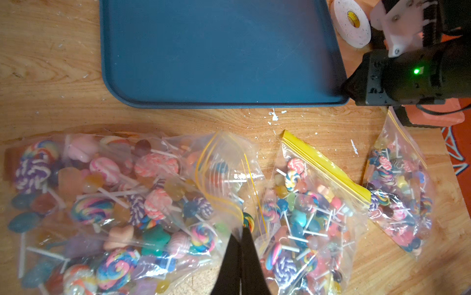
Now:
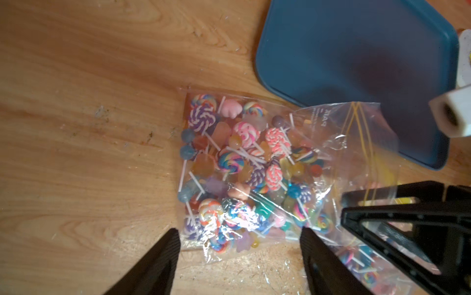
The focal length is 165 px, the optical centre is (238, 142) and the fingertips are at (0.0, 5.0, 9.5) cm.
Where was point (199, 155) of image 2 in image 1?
[47, 217]
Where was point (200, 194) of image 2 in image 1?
[65, 264]
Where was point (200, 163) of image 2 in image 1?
[50, 226]
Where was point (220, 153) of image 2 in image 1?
[75, 204]
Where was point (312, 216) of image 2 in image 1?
[224, 229]
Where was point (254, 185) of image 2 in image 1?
[136, 222]
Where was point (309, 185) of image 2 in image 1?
[209, 195]
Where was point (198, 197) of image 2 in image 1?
[63, 268]
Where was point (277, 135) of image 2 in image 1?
[150, 159]
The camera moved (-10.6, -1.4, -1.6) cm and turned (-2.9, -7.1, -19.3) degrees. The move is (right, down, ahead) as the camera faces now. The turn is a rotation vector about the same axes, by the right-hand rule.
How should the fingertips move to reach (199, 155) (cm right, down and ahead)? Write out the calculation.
In image 1: (47, 217)
Lens distortion: small
With the camera's turn undone = (47, 217) rotated by (2.9, 7.1, 19.3) degrees = (80, 144)
Parallax in x = 80 - 199 = -119 px
Pixels from centre = 80 - 238 = -158 px
Depth = (focal length * move right - pixels from centre * move ahead) / parallax = (165 * (-10.6) - (-158) * (-1.6)) / (-119) = (-1749 - 252.8) / (-119) = -2001.8 / (-119) = 16.8 cm
Right of the camera = (x - centre x) * depth / focal length = (199 - 238) * 16.8 / 165 = -4.0 cm
Down from the camera = (y - centre y) * depth / focal length = (155 - 142) * 16.8 / 165 = 1.3 cm
From the fingertips = (right, down, depth) - fingertips = (-4.0, 1.3, 16.8) - (0.0, 5.0, 9.5) = (-4.0, -3.7, 7.3) cm
Between the fingers? no
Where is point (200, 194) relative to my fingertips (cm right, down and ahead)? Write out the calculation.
In image 1: (65, 264)
Lens distortion: small
With the camera's turn undone = (65, 264) rotated by (2.9, 7.1, 19.3) degrees = (83, 187)
Parallax in x = 83 - 200 = -117 px
Pixels from centre = 83 - 238 = -155 px
Depth = (focal length * move right - pixels from centre * move ahead) / parallax = (165 * (-10.6) - (-155) * (-1.6)) / (-117) = (-1749 - 248) / (-117) = -1997 / (-117) = 17.1 cm
Right of the camera ~ -3.9 cm
Down from the camera ~ 5.0 cm
From the fingertips = (right, down, depth) - fingertips = (-3.9, 5.0, 17.1) - (0.0, 5.0, 9.5) = (-3.9, 0.0, 7.6) cm
Between the fingers? no
